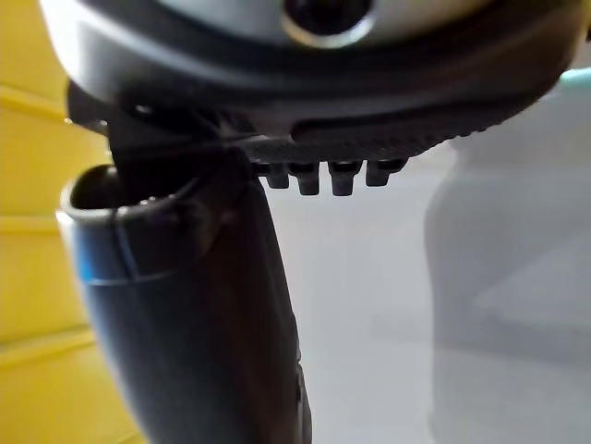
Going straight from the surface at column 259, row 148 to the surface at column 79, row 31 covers 3 centimeters.
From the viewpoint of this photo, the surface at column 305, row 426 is 8 centimeters away.
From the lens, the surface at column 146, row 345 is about 5 centimeters away.
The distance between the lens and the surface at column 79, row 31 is 4 centimeters.
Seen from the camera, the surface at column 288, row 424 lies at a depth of 7 centimeters.
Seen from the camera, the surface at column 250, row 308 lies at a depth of 6 centimeters.
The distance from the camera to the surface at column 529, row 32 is 4 centimeters.
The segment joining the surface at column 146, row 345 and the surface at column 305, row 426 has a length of 6 centimeters.
